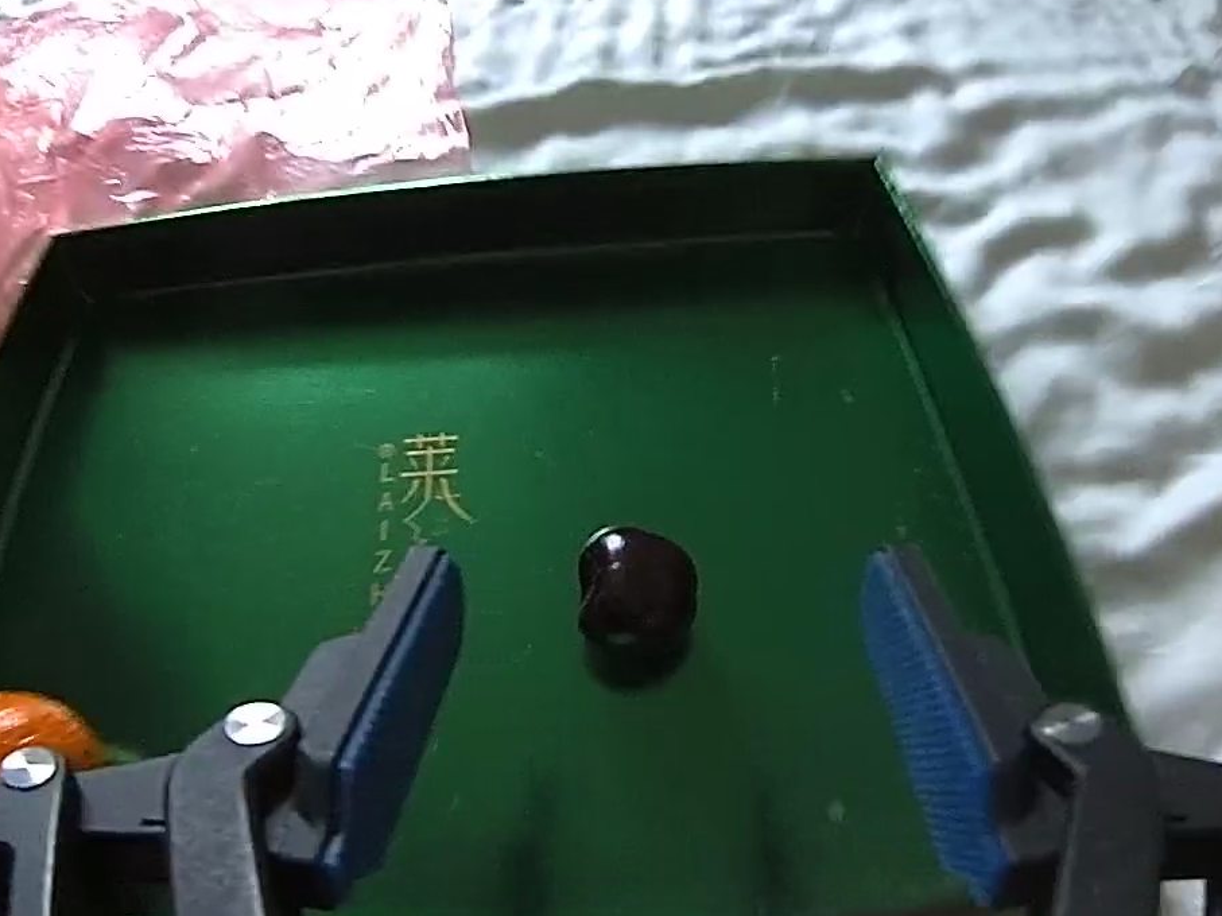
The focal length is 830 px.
**Question:** Left or right: which way does the green tray located at (214,453) travel to reach the dark round fruit located at (637,587) in this shot? Answer in JSON.
**Answer:** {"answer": "right"}

**Question:** Does the dark round fruit located at (637,587) stay within the width that fits between gripper fingers opened to 1.1 cm? Answer in JSON.
**Answer:** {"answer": false}

